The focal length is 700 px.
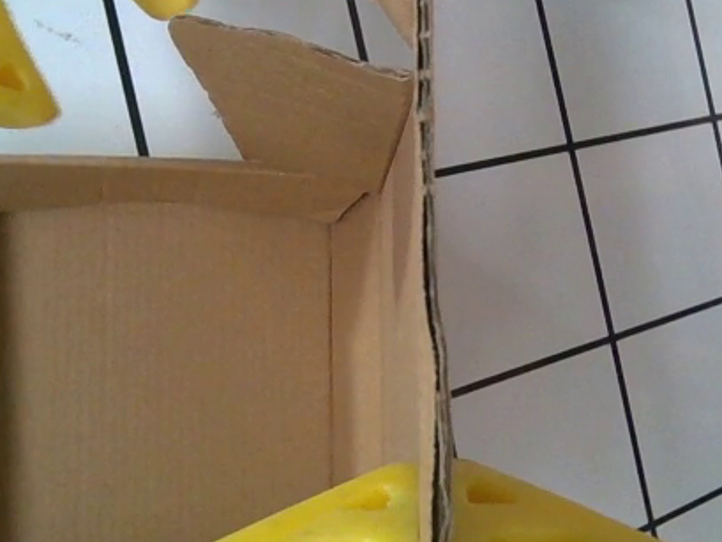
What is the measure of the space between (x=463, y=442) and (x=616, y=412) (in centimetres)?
8.8

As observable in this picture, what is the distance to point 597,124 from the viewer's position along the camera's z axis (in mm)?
349

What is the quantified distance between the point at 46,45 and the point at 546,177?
225 millimetres

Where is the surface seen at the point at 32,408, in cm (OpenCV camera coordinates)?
(-11.9, 5.0, 26.4)

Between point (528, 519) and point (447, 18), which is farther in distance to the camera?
point (447, 18)

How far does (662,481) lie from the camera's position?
35.8 cm

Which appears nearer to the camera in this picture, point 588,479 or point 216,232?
point 216,232

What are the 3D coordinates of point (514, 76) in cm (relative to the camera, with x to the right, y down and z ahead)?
(7.5, -9.5, 33.3)

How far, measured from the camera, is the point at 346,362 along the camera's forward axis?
27.6cm

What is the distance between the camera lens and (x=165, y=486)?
27.5 cm

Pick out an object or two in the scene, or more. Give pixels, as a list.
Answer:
- upright panel (422, 253)

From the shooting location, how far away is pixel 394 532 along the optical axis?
72mm

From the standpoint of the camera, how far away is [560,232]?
340mm

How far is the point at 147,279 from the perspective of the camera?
0.276m

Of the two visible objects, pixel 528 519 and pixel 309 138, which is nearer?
pixel 528 519

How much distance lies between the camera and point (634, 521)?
351mm

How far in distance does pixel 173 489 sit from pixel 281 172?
5.08 inches

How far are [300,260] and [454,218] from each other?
77 millimetres
